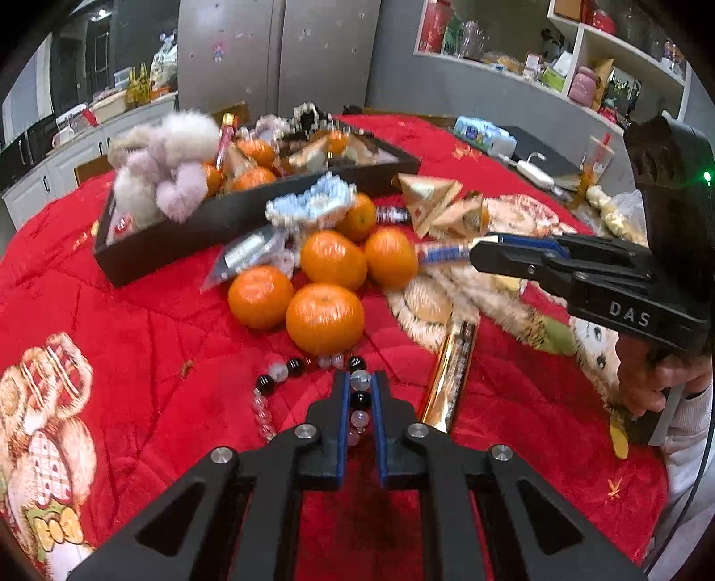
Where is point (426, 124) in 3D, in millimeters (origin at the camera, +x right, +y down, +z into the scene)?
(154, -413, 509)

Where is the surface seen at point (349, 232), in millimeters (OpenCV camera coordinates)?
(-7, -54, 196)

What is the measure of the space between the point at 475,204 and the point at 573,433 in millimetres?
188

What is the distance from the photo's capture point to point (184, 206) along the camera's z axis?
142 millimetres

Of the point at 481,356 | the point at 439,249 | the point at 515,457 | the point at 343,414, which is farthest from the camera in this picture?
the point at 439,249

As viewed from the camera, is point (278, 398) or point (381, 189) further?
point (381, 189)

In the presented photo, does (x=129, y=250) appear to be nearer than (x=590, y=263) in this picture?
No

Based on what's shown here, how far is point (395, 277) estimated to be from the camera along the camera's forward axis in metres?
0.171

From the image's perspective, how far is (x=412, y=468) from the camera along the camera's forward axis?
0.067 meters

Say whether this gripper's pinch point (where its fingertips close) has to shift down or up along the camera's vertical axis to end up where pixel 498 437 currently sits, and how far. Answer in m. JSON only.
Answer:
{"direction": "down", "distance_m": 0.037}

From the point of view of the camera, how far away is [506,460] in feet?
0.199

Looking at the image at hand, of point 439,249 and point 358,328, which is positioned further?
point 439,249

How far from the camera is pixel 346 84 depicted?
98.5cm

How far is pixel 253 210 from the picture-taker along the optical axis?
0.188m

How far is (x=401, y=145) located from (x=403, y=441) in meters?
0.425

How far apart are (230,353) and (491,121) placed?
1.029m

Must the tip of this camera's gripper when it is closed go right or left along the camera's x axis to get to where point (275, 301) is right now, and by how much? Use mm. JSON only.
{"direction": "left", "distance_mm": 43}

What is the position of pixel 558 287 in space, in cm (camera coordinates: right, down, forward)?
(9.3, -0.9, 10.3)

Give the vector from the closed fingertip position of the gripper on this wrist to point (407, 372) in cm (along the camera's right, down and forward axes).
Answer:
(2.7, 0.2, 1.5)

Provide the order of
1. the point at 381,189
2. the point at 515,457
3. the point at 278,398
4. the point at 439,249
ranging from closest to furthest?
the point at 515,457 < the point at 278,398 < the point at 439,249 < the point at 381,189

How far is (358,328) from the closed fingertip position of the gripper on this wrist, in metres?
0.025

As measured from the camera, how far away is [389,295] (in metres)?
0.179

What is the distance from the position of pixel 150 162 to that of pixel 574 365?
0.349 m

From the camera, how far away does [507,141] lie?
48.2cm

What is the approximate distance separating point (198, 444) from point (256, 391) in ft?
0.140

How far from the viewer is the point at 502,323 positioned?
0.573ft

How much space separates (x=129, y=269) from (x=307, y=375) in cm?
15.6
